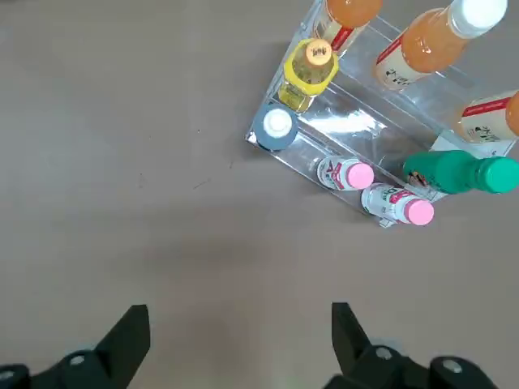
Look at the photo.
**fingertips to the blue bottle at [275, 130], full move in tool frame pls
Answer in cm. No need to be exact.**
right 3 cm / up 11 cm / forward 30 cm

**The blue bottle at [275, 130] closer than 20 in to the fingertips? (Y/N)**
Y

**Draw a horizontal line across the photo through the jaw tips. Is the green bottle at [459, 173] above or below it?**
above

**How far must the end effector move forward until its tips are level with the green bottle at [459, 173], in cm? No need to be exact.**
28 cm

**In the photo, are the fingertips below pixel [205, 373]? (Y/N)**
N

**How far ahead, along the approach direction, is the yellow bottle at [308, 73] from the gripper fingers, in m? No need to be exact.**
0.23 m

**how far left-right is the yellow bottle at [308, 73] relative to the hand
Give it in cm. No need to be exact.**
right 6 cm

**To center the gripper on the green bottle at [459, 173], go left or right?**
right

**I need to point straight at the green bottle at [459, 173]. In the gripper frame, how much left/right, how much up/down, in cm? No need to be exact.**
right 28 cm / up 5 cm

